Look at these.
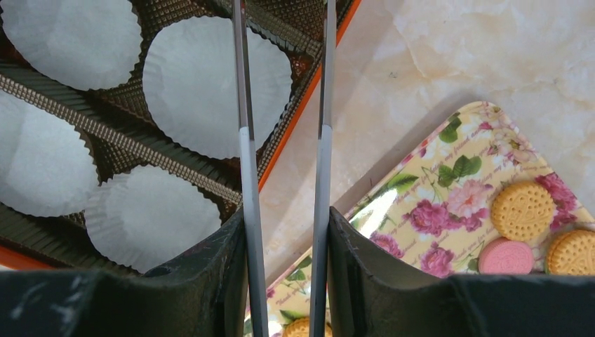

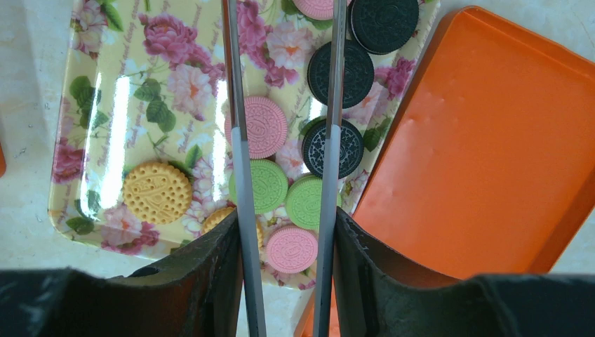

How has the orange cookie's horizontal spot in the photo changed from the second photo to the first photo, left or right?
right
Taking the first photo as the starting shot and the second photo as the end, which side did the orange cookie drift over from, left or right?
right
